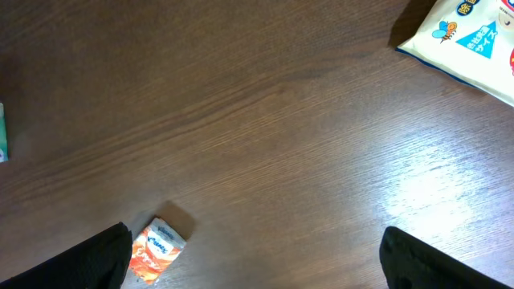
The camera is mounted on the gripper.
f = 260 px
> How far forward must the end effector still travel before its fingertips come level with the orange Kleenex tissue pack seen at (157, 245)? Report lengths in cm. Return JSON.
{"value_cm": 17.7}
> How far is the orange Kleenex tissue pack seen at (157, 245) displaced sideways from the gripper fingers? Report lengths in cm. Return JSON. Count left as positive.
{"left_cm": 12.6}
